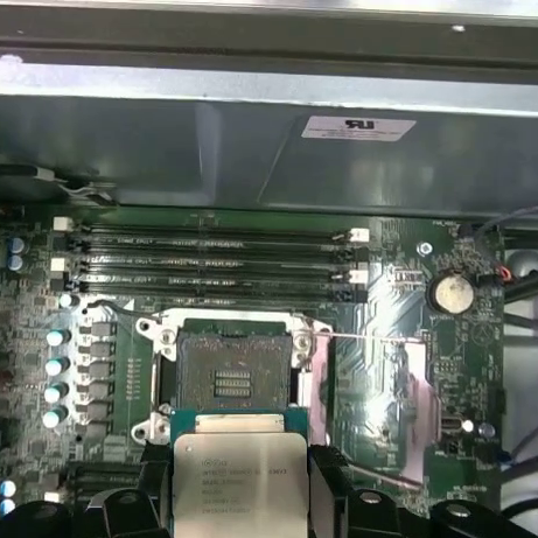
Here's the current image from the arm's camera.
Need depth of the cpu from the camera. Approx. 14.7 centimetres
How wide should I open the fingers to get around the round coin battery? Approx. 2.3 centimetres
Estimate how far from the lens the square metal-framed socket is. Approx. 24.0 centimetres
